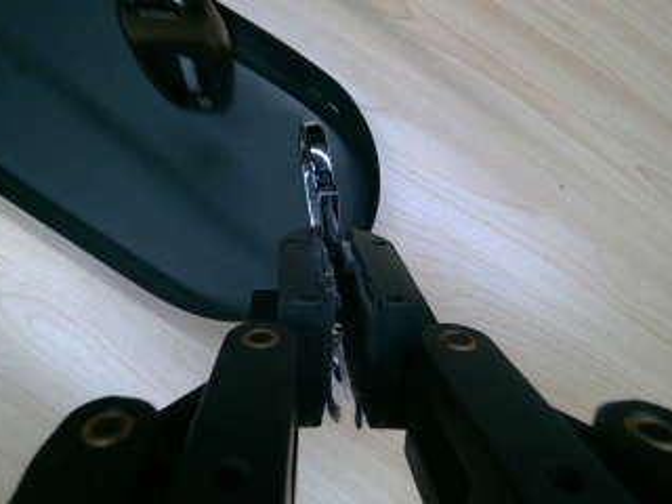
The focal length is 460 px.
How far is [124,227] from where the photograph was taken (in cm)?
26.0

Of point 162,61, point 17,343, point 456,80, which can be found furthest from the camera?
point 456,80

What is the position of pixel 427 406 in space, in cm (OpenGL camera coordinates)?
(1.4, -2.4, -7.4)

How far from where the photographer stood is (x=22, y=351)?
0.248 m

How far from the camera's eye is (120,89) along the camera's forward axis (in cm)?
26.6

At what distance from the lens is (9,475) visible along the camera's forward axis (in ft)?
0.791

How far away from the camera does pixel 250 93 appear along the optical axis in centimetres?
27.5

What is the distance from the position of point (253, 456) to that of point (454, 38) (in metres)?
0.305

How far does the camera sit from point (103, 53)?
266 millimetres

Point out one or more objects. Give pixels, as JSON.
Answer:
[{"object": "silver clip", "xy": [316, 179]}]

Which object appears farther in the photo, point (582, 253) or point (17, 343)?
point (582, 253)

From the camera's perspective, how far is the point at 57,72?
262 millimetres

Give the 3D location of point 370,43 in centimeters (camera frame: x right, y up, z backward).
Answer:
(2.1, 13.2, -29.0)

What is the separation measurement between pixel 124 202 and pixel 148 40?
0.415ft

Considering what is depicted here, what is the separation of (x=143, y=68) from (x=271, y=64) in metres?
0.114

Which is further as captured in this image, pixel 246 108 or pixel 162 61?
pixel 246 108

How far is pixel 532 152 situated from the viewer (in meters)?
0.297

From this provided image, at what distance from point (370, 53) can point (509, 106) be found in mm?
93
